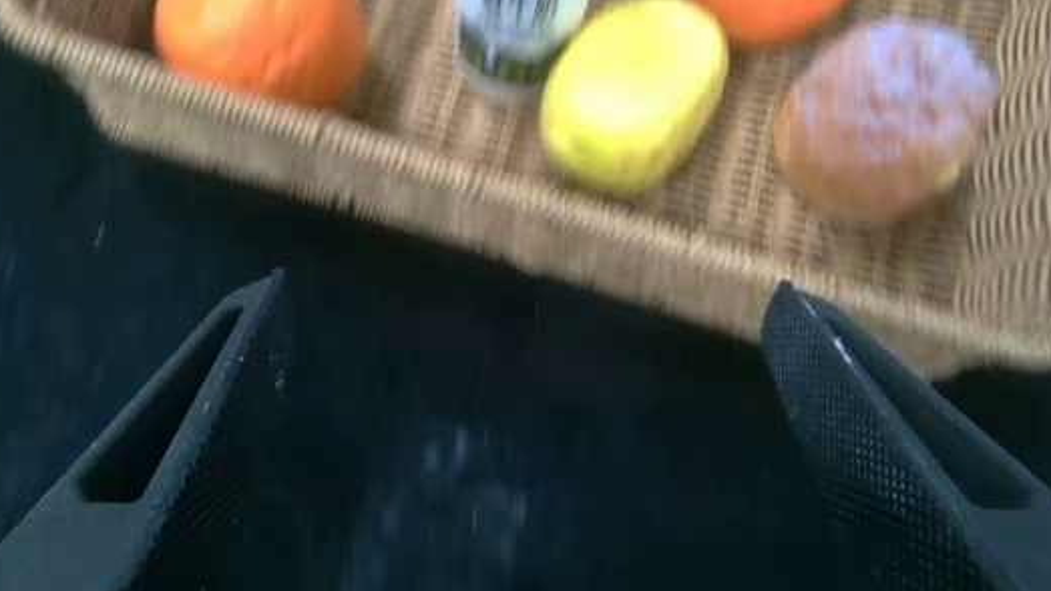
width (the yellow oval lemon-like fruit near [638, 75]) (centimetres):
6
the yellow oval lemon-like fruit near [638, 75] observed depth (centimetres):
24
